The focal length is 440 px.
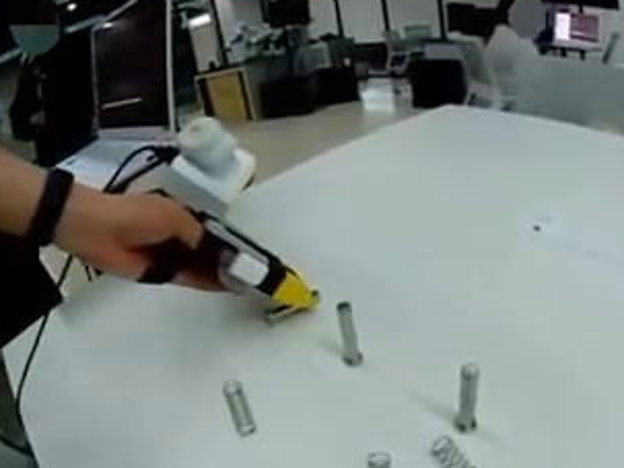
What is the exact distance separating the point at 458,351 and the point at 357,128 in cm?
392.2

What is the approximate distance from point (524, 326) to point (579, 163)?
49.3cm

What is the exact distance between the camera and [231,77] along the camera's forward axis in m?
5.10

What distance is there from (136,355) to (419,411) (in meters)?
0.29

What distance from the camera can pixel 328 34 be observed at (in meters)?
5.67

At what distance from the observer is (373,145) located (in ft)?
2.95

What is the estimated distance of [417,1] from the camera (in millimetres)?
5341

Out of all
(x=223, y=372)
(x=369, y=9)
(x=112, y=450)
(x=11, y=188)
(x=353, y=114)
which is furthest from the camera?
(x=369, y=9)

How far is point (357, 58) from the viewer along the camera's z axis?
543.4cm

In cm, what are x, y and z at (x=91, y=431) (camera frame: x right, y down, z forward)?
(-20.7, 16.8, 33.3)

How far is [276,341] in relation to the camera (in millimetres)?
396

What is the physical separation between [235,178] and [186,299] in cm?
19.4

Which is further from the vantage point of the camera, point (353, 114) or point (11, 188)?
point (353, 114)

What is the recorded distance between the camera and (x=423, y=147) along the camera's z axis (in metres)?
0.84

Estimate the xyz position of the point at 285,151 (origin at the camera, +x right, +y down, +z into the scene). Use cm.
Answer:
(-23.4, -72.9, 378.3)

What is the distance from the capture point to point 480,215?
54.8 centimetres

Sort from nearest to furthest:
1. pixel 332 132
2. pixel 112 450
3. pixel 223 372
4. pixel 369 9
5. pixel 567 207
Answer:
pixel 112 450
pixel 223 372
pixel 567 207
pixel 332 132
pixel 369 9

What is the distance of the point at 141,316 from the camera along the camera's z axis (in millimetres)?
488

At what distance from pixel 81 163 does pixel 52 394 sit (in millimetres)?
433

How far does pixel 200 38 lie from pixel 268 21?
1.06m

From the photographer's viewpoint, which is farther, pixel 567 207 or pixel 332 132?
pixel 332 132

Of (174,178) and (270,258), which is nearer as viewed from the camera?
(174,178)

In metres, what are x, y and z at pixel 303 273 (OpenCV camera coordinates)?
(-0.009, 0.044, 0.494)
